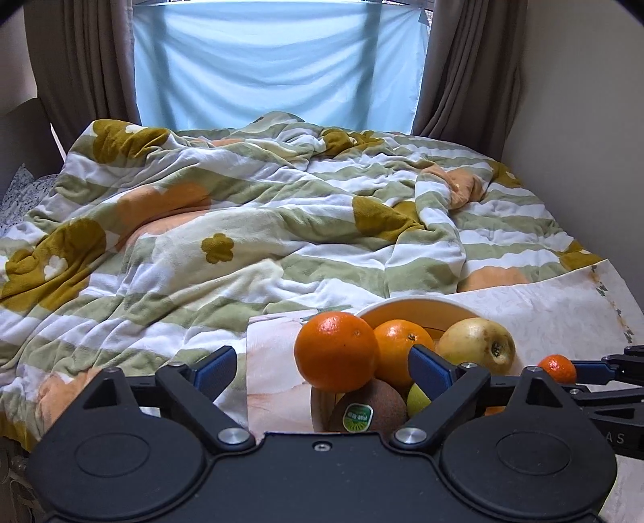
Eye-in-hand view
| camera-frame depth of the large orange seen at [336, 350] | 18 cm |
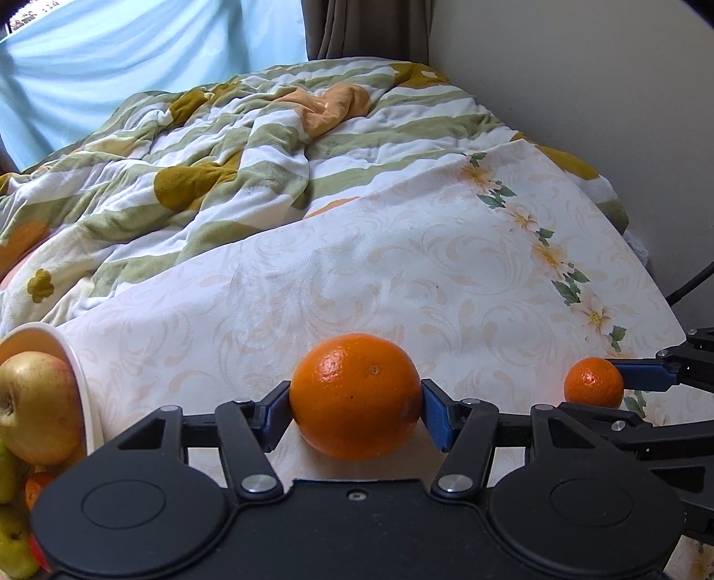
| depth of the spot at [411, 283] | 20 cm |
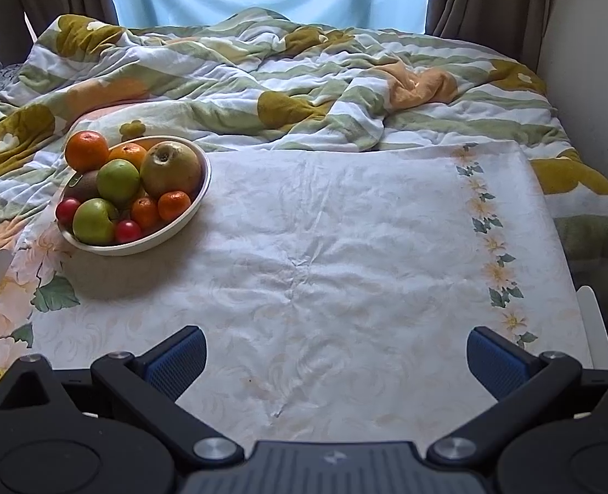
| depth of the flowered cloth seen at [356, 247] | 41 cm |
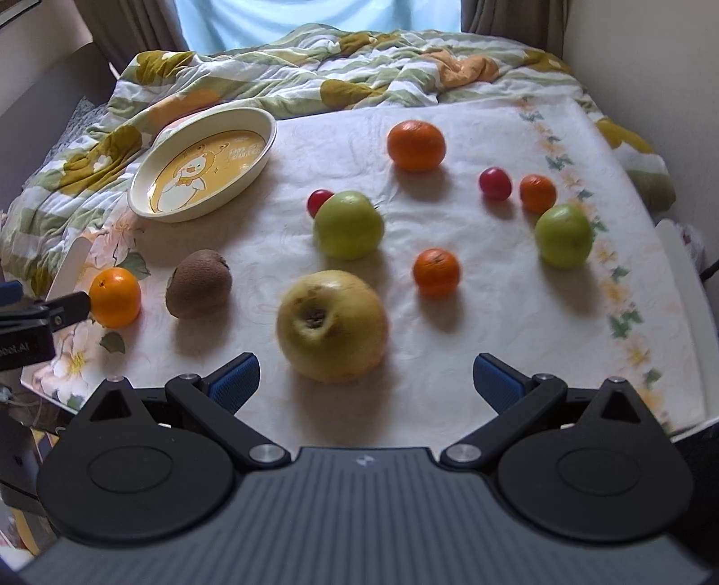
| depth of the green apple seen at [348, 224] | 24 cm |
